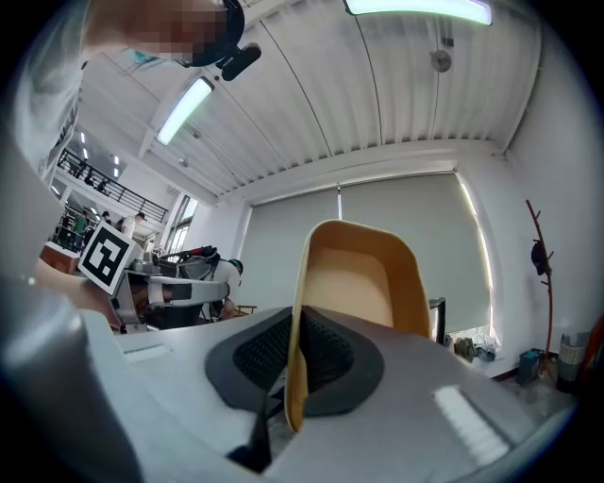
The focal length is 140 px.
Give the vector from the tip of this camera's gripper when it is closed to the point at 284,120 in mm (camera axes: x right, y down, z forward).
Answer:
(-191, -1469, 1324)

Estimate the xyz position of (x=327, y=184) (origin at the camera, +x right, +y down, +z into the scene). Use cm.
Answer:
(40.7, -80.5, 206.2)

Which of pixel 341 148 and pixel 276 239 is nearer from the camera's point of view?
pixel 341 148

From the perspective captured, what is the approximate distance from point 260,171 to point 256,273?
5.619 feet

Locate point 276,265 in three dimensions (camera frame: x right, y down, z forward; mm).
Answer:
(-349, 407, 2033)

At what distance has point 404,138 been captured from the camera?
1.401 m

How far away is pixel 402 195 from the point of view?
1541mm

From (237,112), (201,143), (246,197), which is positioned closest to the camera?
(237,112)

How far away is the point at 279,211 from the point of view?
238.3cm

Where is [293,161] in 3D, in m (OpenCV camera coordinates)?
(-0.123, -1.181, 2.065)

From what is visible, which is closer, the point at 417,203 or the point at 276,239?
the point at 417,203

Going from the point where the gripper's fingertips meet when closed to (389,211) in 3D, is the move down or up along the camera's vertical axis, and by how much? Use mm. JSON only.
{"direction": "up", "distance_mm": 368}

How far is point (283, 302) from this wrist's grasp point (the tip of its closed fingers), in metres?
1.886

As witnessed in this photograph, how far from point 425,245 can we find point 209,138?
3.078m

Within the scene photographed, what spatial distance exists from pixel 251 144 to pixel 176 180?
1.807 metres

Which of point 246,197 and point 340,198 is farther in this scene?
point 246,197

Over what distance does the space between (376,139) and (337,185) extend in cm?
83.4

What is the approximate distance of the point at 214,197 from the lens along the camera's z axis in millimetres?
2991

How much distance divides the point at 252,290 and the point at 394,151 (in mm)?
2815

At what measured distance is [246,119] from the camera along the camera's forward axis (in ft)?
4.589

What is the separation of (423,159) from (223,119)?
2.583 metres

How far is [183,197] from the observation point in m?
6.030

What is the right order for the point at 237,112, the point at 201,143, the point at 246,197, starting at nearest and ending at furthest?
1. the point at 237,112
2. the point at 201,143
3. the point at 246,197

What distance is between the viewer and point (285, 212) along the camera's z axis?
2.315 m

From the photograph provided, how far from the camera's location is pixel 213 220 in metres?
2.941

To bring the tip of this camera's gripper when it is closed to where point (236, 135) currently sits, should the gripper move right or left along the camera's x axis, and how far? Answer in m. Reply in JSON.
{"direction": "left", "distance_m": 0.875}

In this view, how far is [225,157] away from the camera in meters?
1.961
